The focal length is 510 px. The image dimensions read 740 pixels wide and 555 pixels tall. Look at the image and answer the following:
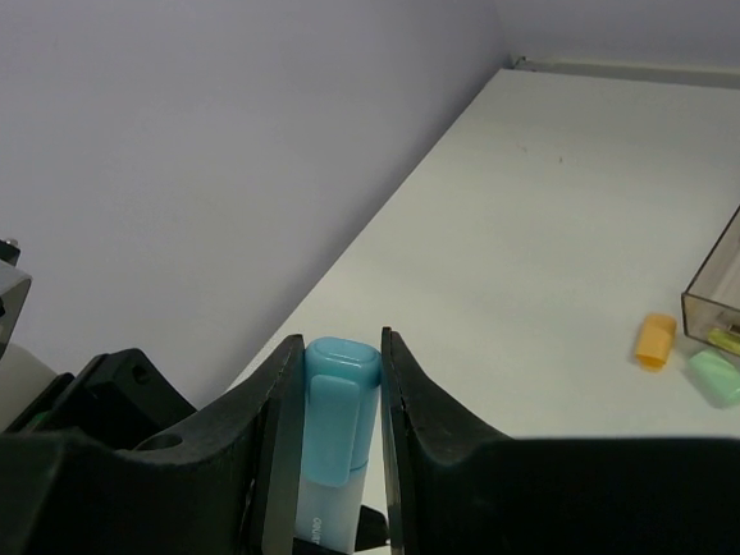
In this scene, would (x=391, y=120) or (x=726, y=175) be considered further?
(x=391, y=120)

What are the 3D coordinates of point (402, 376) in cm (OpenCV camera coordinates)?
(0.7, 2.1, 10.8)

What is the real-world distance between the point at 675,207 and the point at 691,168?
51 mm

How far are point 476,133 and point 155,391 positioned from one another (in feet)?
1.929

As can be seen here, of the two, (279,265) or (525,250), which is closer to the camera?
(525,250)

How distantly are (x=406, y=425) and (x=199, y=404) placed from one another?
0.613 metres

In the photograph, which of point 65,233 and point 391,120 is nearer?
point 65,233

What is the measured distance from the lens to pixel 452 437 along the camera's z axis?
0.076 meters

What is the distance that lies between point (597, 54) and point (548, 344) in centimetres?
42.8

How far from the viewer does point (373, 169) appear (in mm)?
674

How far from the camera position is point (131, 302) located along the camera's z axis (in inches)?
21.09

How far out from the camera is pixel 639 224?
0.486 metres

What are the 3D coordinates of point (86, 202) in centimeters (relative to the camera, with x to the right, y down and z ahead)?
(-26.8, -7.1, 47.1)

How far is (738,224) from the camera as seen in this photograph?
40.4 cm

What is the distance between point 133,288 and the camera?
53.1 centimetres

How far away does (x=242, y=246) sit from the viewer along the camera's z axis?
0.595 m

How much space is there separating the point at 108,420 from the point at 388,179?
0.576 meters

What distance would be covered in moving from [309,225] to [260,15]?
0.797 feet

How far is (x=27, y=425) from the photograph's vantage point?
150 mm

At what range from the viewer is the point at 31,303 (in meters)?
0.473

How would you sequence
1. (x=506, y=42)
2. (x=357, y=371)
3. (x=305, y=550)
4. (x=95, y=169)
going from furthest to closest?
(x=506, y=42) → (x=95, y=169) → (x=305, y=550) → (x=357, y=371)

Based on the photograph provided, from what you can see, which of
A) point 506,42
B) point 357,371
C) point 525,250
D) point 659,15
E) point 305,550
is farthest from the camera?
point 506,42

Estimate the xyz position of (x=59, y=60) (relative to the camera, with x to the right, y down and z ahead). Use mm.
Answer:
(-261, -182, 418)
